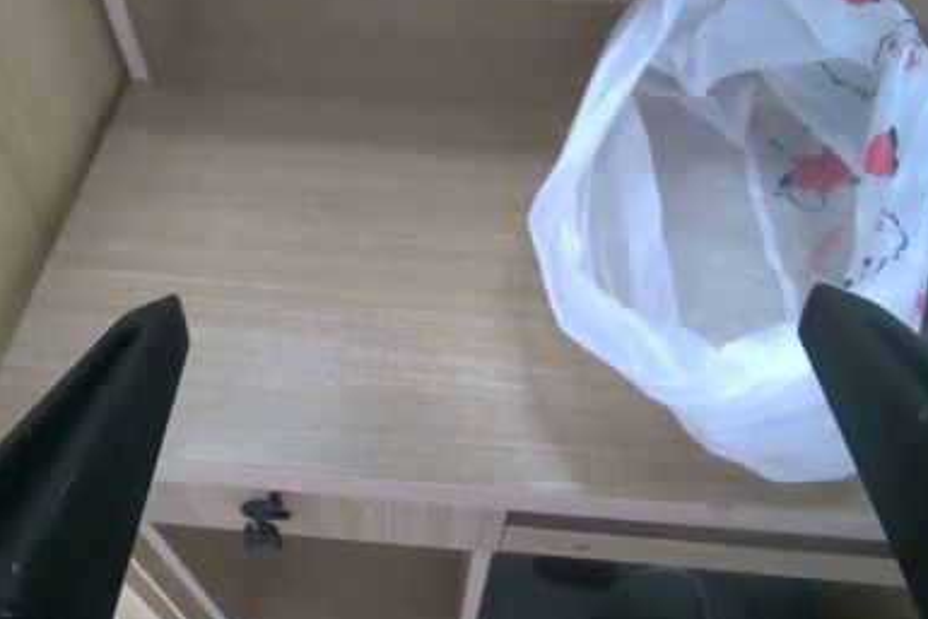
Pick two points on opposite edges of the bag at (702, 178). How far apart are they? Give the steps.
Real size ~ 21.2 cm
Edges: (575, 121), (927, 278)
Size in the image = sqrt((927 - 575)**2 + (278 - 121)**2) = 385 px
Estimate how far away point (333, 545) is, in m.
1.03
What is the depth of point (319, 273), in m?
0.53
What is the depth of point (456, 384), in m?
0.48
